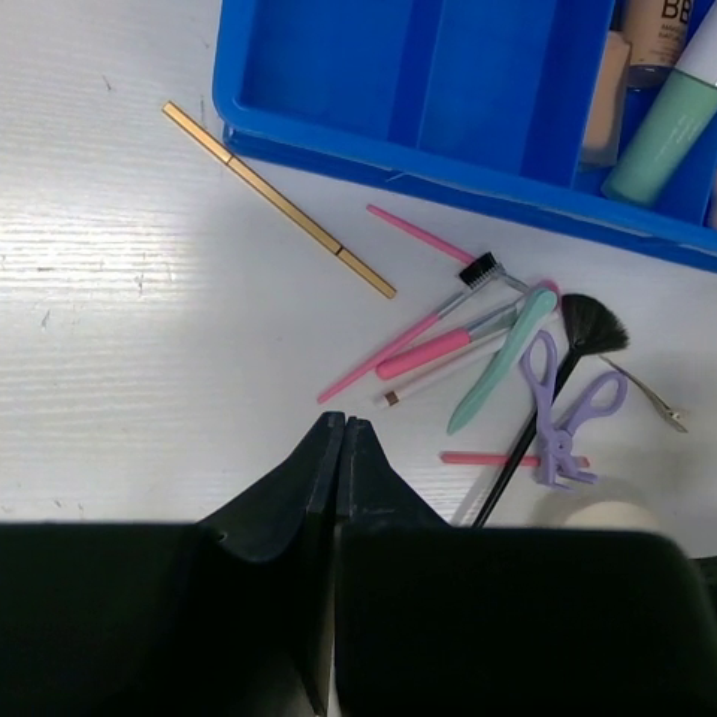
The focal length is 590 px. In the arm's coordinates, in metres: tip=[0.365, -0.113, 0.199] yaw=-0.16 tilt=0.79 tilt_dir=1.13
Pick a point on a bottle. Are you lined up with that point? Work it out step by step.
Bottle: at (656, 23)
Spot straight below the gripper: (268, 350)
Offset right in the image ≈ 0.205 m
Offset up in the image ≈ 0.176 m
Image right, in the arm's axes = (cos(yaw), sin(yaw)) = (cos(-0.16), sin(-0.16)) = (0.987, -0.159)
Image up, in the arm's axes = (-sin(yaw), cos(yaw)) = (0.159, 0.987)
Move = offset right × image right + offset up × image up = 0.205 × (0.987, -0.159) + 0.176 × (0.159, 0.987) = (0.230, 0.141) m
Target = tip + move = (0.365, -0.113) + (0.230, 0.141) = (0.595, 0.028) m
Distance to move = √(0.230² + 0.141²) = 0.270 m
Lined up (within 0.02 m)? 0.270 ≥ 0.02, so no
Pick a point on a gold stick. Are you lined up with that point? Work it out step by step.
Gold stick: at (172, 111)
Spot straight below the gripper: (268, 350)
Offset right in the image ≈ -0.046 m
Offset up in the image ≈ 0.122 m
Image right, in the arm's axes = (cos(yaw), sin(yaw)) = (cos(-0.16), sin(-0.16)) = (0.987, -0.159)
Image up, in the arm's axes = (-sin(yaw), cos(yaw)) = (0.159, 0.987)
Move = offset right × image right + offset up × image up = -0.046 × (0.987, -0.159) + 0.122 × (0.159, 0.987) = (-0.026, 0.128) m
Target = tip + move = (0.365, -0.113) + (-0.026, 0.128) = (0.339, 0.015) m
Distance to move = √((-0.026)² + 0.128²) = 0.131 m
Lined up (within 0.02 m)? 0.131 ≥ 0.02, so no
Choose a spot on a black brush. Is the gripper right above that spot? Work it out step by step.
Black brush: at (596, 332)
Spot straight below the gripper: (268, 350)
Offset right in the image ≈ 0.208 m
Offset up in the image ≈ 0.006 m
Image right, in the arm's axes = (cos(yaw), sin(yaw)) = (cos(-0.16), sin(-0.16)) = (0.987, -0.159)
Image up, in the arm's axes = (-sin(yaw), cos(yaw)) = (0.159, 0.987)
Move = offset right × image right + offset up × image up = 0.208 × (0.987, -0.159) + 0.006 × (0.159, 0.987) = (0.206, -0.027) m
Target = tip + move = (0.365, -0.113) + (0.206, -0.027) = (0.571, -0.140) m
Distance to move = √(0.206² + (-0.027)²) = 0.208 m
Lined up (within 0.02 m)? 0.208 ≥ 0.02, so no
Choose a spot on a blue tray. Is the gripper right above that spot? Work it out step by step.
Blue tray: at (453, 103)
Spot straight below the gripper: (268, 350)
Offset right in the image ≈ 0.104 m
Offset up in the image ≈ 0.136 m
Image right, in the arm's axes = (cos(yaw), sin(yaw)) = (cos(-0.16), sin(-0.16)) = (0.987, -0.159)
Image up, in the arm's axes = (-sin(yaw), cos(yaw)) = (0.159, 0.987)
Move = offset right × image right + offset up × image up = 0.104 × (0.987, -0.159) + 0.136 × (0.159, 0.987) = (0.124, 0.118) m
Target = tip + move = (0.365, -0.113) + (0.124, 0.118) = (0.489, 0.005) m
Distance to move = √(0.124² + 0.118²) = 0.171 m
Lined up (within 0.02 m)? 0.171 ≥ 0.02, so no
